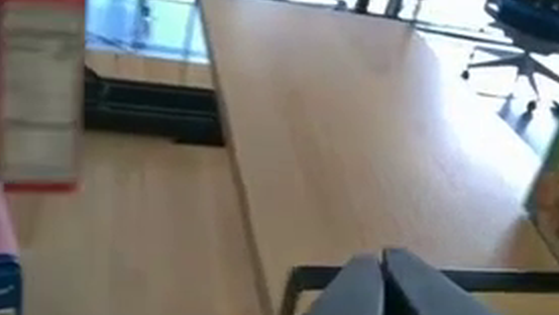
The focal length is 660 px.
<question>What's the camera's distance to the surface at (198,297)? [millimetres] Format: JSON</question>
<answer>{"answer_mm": 454}</answer>
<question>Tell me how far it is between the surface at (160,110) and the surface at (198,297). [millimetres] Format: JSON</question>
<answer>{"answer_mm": 242}</answer>
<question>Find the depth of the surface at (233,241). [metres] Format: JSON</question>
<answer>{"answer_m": 0.515}</answer>
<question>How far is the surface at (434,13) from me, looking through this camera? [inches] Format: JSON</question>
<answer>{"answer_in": 140.7}</answer>
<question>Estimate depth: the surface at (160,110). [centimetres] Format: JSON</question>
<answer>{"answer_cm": 64.0}</answer>
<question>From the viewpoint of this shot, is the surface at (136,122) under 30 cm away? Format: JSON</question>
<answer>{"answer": false}</answer>
